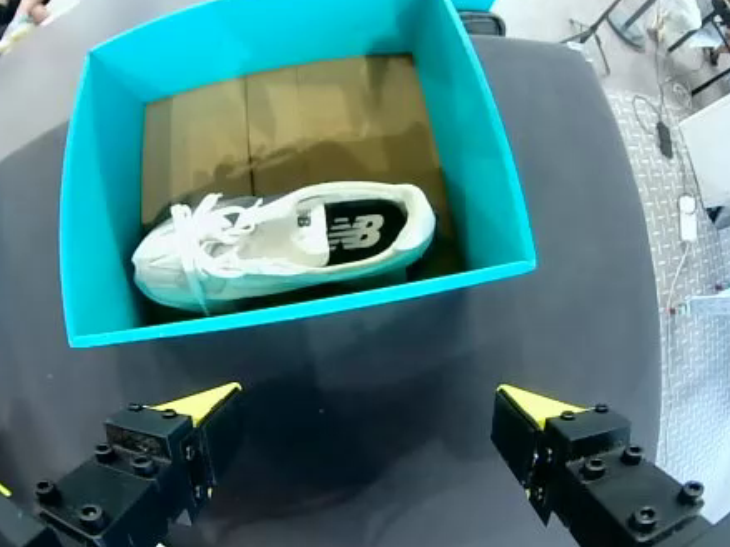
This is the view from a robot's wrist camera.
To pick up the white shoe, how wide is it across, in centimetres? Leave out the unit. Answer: 7.5
